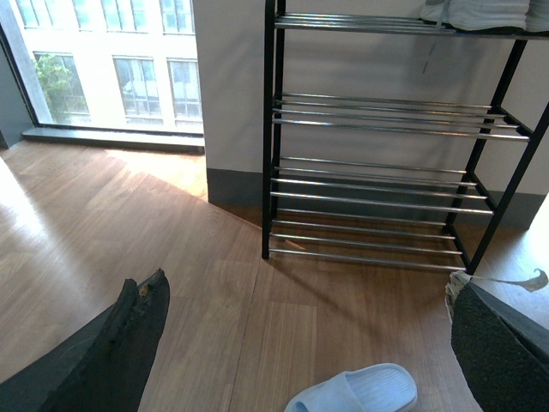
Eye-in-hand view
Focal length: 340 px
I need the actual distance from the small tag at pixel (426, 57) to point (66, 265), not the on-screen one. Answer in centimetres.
96.3 cm
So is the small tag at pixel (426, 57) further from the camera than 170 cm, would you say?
no
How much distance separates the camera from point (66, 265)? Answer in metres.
0.815 m
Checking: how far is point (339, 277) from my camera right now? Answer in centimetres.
80.0 cm
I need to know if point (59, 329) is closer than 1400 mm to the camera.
yes
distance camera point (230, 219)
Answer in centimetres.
98.6 cm
